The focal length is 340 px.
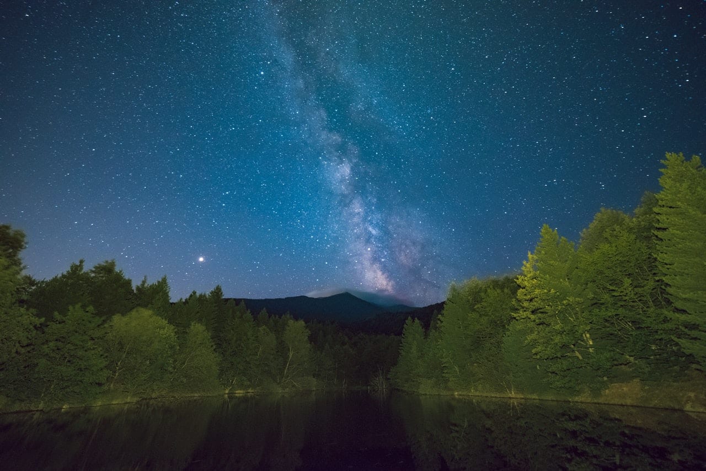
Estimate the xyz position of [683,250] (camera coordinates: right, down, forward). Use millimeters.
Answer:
(19834, 910, 20672)

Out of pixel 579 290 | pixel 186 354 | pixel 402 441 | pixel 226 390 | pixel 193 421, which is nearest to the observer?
pixel 402 441

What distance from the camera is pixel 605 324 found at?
29031 millimetres

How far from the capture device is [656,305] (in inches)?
1085

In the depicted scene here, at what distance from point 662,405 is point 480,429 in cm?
1737

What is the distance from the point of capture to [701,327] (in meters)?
20.0

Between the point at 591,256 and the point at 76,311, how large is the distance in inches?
1830

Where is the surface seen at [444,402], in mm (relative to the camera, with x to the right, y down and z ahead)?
(11696, 21377, 44156)

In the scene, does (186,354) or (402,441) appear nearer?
(402,441)

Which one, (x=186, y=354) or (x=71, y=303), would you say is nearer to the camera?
(x=71, y=303)

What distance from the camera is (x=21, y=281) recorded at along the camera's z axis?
85.1 ft

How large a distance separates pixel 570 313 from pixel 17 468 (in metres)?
37.3

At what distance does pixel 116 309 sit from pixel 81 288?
16.9ft

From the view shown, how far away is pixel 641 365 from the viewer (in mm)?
26500

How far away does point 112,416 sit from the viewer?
28047 mm

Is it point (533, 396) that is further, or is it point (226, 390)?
point (226, 390)

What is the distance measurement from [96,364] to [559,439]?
36992 millimetres

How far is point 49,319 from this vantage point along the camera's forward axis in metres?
34.3

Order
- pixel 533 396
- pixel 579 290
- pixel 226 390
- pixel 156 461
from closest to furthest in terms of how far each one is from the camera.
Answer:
1. pixel 156 461
2. pixel 579 290
3. pixel 533 396
4. pixel 226 390

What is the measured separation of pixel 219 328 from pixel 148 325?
99.9 feet

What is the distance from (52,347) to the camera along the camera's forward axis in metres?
29.8

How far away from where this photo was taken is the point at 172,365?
47.6 metres

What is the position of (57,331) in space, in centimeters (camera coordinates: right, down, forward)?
(-2609, 844, 3039)
